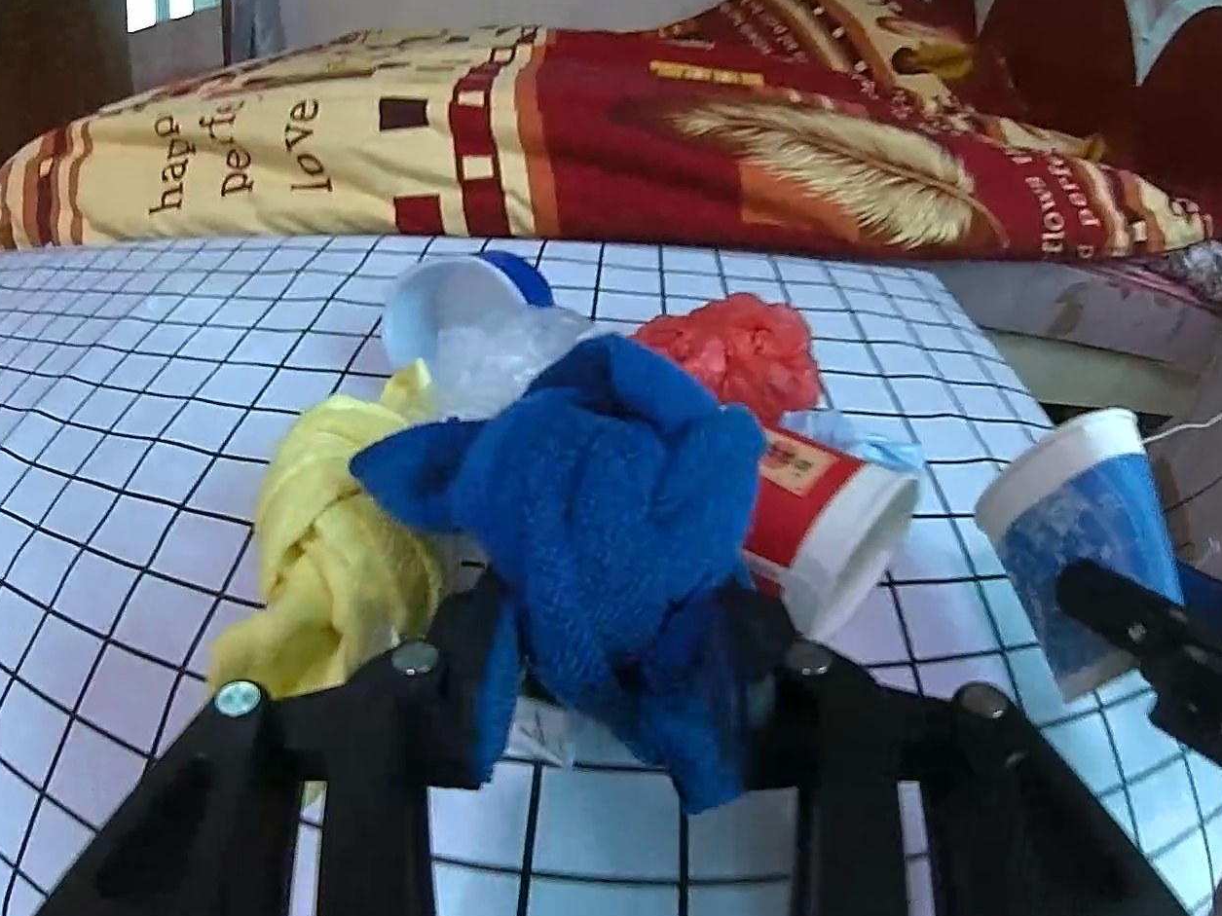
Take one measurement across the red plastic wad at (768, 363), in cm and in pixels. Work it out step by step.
Real size: about 7.7 cm
Endpoints: (694, 309), (820, 400)
Size in the image = sqrt((820 - 694)^2 + (400 - 309)^2) = 155 px
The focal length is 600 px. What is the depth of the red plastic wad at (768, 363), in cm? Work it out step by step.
Distance = focal length * real size / size in the image = 600 * 7.7 / 155 = 29.8 cm
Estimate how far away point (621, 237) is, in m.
0.484
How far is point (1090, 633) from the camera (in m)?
0.127
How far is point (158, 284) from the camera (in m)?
0.390
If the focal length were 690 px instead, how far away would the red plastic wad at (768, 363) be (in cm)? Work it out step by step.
Distance = focal length * real size / size in the image = 690 * 7.7 / 155 = 34.3 cm
